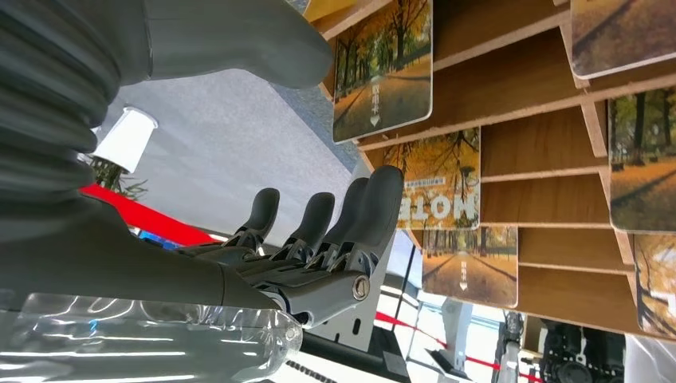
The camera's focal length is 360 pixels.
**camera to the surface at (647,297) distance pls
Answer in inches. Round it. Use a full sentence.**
Along the camera's viewing axis, the surface at (647,297) is 6 inches out.

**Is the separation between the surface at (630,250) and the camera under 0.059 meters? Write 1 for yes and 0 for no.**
0

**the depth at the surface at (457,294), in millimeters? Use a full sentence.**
Relative to the camera, the surface at (457,294) sits at a depth of 201 millimeters.

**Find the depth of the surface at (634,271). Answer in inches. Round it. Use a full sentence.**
The surface at (634,271) appears at a camera distance of 6 inches.

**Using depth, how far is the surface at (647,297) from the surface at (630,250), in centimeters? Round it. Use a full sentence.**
distance from the surface at (647,297) to the surface at (630,250) is roughly 2 centimeters

